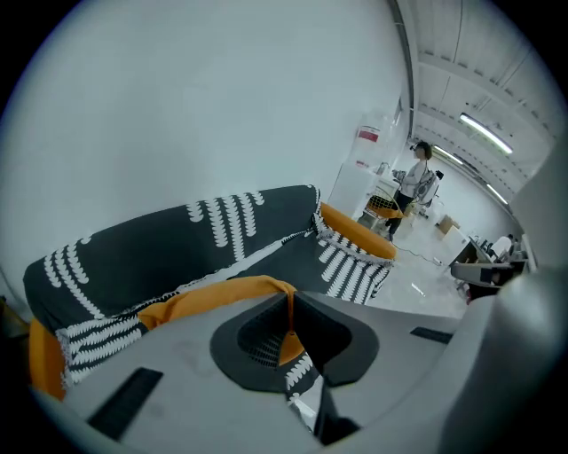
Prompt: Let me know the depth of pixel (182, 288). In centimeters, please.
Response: 41.2

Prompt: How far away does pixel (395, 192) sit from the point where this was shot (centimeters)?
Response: 155.7

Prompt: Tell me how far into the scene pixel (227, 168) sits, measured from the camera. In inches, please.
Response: 17.4

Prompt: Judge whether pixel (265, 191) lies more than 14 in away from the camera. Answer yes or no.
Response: yes

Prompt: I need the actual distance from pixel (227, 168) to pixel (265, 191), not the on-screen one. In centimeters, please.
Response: 20.5

